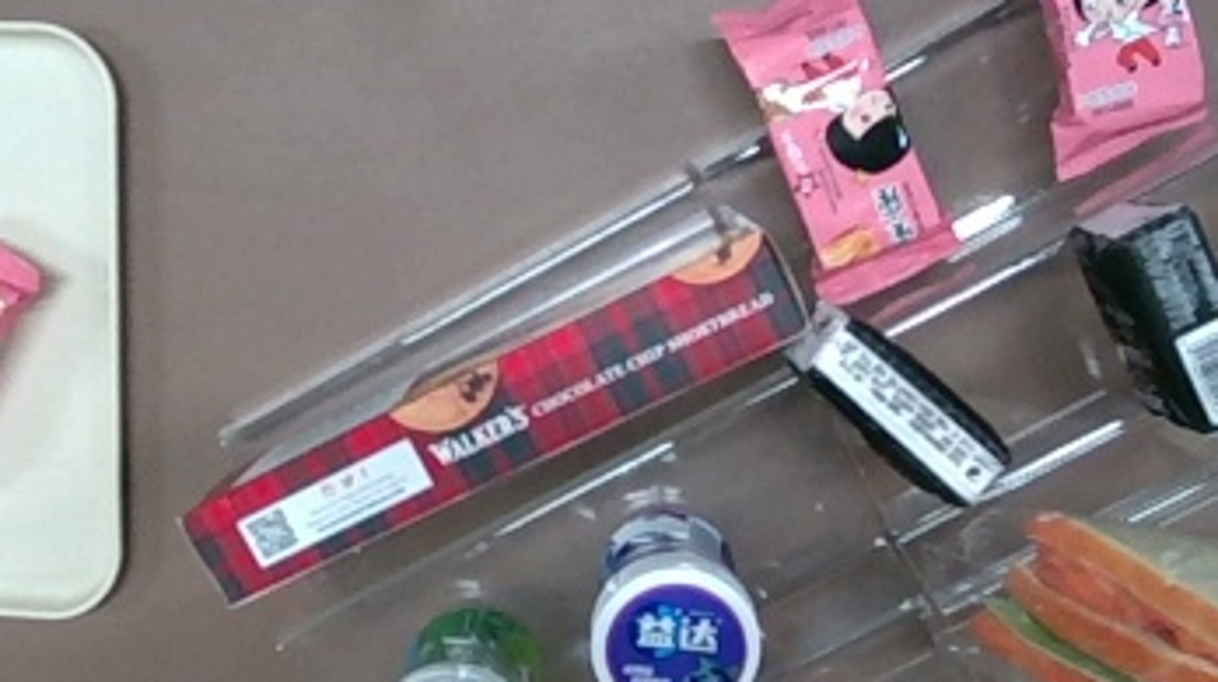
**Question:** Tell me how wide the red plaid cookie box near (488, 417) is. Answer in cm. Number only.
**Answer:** 4.0

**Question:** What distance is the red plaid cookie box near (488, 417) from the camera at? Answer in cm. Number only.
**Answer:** 48.7

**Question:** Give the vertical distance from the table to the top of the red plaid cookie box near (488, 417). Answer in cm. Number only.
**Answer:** 11.3

